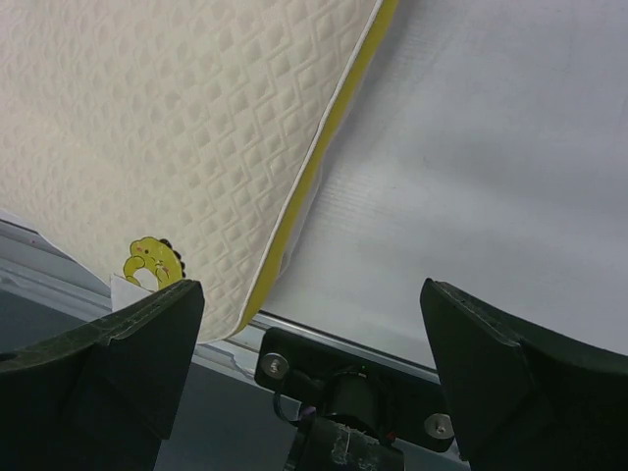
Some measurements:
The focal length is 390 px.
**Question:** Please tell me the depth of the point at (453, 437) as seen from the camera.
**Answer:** 34.9 cm.

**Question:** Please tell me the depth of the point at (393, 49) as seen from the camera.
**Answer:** 26.4 cm.

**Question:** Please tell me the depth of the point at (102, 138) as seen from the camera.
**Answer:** 25.8 cm.

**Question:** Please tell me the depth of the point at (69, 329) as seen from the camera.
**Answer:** 44.1 cm.

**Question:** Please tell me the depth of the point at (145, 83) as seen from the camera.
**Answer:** 23.5 cm.

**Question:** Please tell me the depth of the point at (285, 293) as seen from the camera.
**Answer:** 35.4 cm.

